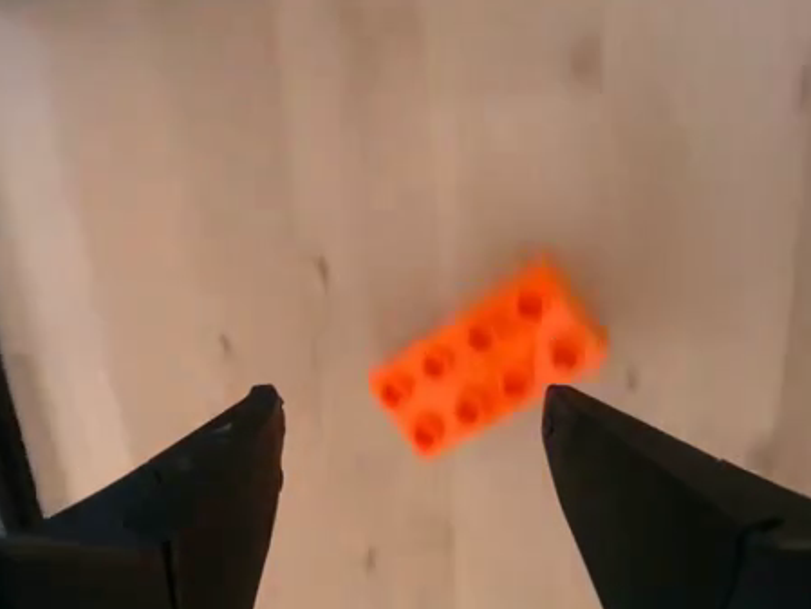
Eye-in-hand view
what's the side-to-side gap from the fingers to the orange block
Right by 0.8 inches
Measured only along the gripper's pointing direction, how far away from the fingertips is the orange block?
2.0 inches
